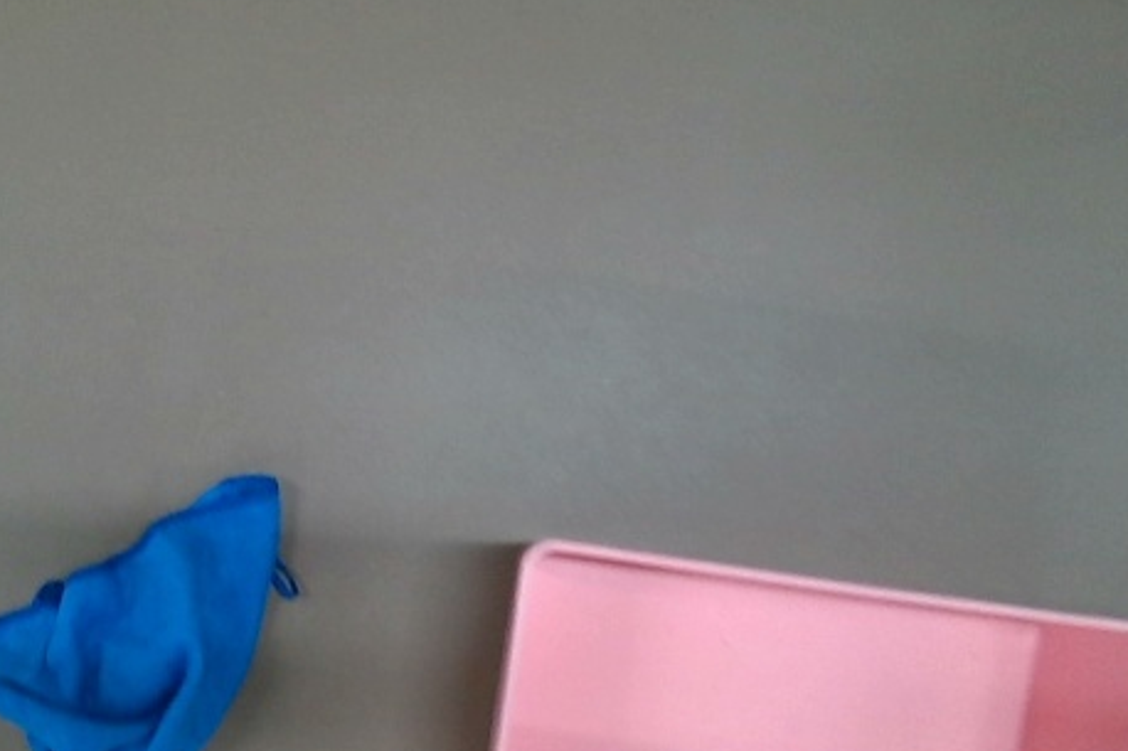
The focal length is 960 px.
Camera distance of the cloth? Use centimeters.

50.3

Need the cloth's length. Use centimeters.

15.8

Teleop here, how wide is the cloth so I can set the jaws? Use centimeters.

11.0

